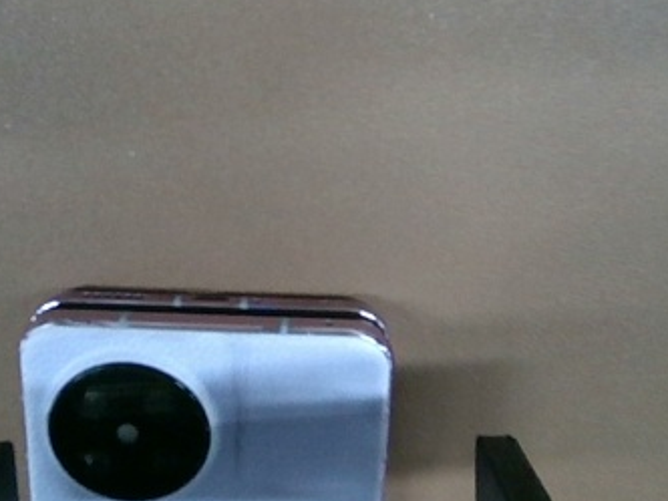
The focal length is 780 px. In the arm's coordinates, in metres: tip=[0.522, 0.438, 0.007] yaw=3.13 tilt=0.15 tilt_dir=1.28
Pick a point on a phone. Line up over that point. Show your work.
Phone: at (206, 427)
Where the gripper would land: (247, 451)
Error right in the image ~ -0.006 m
Error up in the image ~ 0.012 m
Image right, in the arm's axes = (cos(yaw), sin(yaw)) = (cos(3.13), sin(3.13)) = (-1.000, 0.012)
Image up, in the arm's axes = (-sin(yaw), cos(yaw)) = (-0.012, -1.000)
Move = error right * image right + error up * image up = -0.006 * (-1.000, 0.012) + 0.012 * (-0.012, -1.000) = (0.006, -0.012) m
Target = tip + move = (0.522, 0.438) + (0.006, -0.012) = (0.528, 0.426) m
Length of the move = sqrt(0.006**2 + (-0.012)**2) = 0.013 m
Lined up before moving (within 0.02 m)? 0.013 < 0.02, so yes
